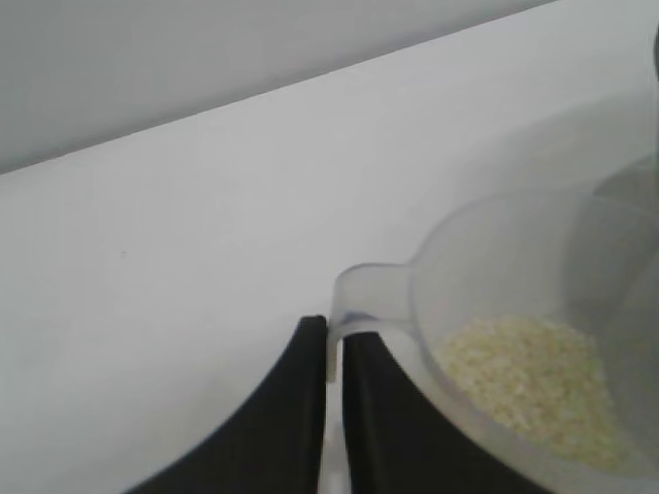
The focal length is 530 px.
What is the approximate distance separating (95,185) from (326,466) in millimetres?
217

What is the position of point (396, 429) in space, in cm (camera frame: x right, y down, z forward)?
(1.0, 2.6, 7.6)

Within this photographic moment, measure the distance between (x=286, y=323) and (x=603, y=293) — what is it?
4.84 inches

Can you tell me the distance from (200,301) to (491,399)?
0.123 m

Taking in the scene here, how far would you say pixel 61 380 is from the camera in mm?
210

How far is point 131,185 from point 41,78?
0.085 m

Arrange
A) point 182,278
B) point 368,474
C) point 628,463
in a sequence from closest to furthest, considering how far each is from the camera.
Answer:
point 368,474, point 628,463, point 182,278

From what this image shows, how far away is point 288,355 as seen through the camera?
0.100m

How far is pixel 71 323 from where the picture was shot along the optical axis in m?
0.231

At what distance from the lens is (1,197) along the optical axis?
1.018ft

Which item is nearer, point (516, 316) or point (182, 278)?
point (516, 316)

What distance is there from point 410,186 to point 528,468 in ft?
0.472

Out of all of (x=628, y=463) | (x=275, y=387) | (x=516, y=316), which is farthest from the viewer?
(x=516, y=316)

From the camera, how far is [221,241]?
256 mm

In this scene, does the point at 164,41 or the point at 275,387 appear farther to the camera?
the point at 164,41

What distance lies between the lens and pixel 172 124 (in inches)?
13.66

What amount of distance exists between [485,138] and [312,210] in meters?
0.104

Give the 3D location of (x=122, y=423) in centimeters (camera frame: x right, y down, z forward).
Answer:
(-7.3, 6.2, 19.2)

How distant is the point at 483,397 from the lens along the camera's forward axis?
182 mm

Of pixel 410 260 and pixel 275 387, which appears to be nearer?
pixel 275 387

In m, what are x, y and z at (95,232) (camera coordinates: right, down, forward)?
(-0.119, -0.007, 0.275)

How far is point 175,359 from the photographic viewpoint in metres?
0.209

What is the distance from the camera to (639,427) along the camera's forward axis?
0.166 metres
